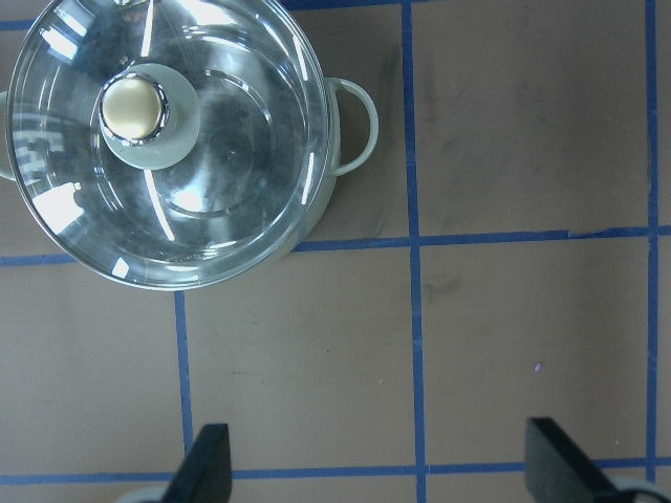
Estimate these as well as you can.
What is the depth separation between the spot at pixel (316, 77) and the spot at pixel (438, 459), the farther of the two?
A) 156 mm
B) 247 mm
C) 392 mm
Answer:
A) 156 mm
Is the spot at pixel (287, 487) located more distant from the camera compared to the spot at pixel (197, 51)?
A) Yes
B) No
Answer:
A) Yes
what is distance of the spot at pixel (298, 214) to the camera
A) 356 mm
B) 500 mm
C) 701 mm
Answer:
A) 356 mm
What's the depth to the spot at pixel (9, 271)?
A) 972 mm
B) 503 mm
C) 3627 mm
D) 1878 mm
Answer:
B) 503 mm
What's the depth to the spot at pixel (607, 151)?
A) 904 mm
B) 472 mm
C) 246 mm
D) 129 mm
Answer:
B) 472 mm
